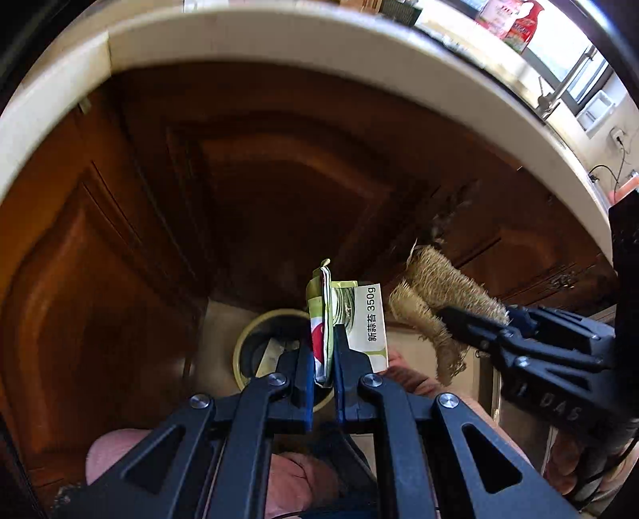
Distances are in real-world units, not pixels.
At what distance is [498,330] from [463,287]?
0.042 meters

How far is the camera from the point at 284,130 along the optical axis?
171mm

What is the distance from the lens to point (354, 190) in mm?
220

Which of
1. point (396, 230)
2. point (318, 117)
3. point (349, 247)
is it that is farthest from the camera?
point (349, 247)

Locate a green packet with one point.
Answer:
(348,319)

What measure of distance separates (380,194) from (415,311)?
0.122 meters

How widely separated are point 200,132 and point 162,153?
0.060m

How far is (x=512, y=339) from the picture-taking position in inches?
3.36

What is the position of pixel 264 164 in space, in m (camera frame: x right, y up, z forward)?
(-0.048, 0.096, 0.206)

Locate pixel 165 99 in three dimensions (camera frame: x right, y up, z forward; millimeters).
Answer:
(-124, 138, 135)

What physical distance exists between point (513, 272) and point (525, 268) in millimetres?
26

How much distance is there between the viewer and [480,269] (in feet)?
1.123

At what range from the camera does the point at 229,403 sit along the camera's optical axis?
0.230 ft

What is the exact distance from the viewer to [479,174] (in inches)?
6.39

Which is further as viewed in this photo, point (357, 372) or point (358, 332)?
point (358, 332)

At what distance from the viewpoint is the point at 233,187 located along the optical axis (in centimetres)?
24.1

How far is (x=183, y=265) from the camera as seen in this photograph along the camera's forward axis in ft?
1.439

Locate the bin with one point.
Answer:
(255,339)

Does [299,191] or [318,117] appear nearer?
[318,117]
